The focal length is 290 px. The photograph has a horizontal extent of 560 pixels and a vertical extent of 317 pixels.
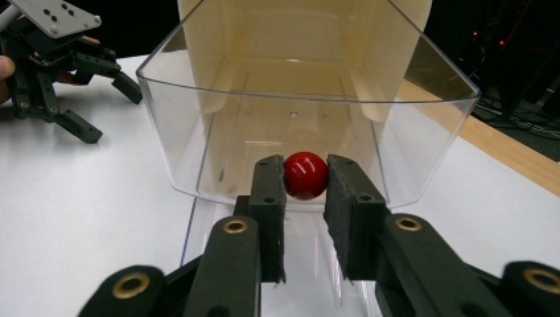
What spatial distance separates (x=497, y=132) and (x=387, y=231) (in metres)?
0.453

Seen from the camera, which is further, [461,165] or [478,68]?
[478,68]

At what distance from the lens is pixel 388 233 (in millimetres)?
67

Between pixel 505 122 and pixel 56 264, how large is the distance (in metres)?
2.134

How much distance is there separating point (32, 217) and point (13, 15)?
18.6cm

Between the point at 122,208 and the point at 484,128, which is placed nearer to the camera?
the point at 122,208

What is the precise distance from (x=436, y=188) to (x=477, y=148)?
0.105m

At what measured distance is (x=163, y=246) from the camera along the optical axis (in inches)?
9.15

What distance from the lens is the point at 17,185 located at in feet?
0.887

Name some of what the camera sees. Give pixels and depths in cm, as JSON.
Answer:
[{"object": "round red ball knob", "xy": [305, 175], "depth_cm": 10.1}]

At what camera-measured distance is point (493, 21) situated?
166.1 cm

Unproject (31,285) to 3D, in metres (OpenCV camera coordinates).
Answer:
(-0.178, 0.091, 0.204)

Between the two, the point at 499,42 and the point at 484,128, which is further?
the point at 499,42

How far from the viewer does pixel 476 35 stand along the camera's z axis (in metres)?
1.695

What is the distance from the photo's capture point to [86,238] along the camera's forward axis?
234 mm

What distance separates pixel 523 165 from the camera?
35.9 cm

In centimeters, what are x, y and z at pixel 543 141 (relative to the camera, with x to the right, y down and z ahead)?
(145.8, -8.9, 157.5)

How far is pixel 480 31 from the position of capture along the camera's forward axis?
168.4 cm
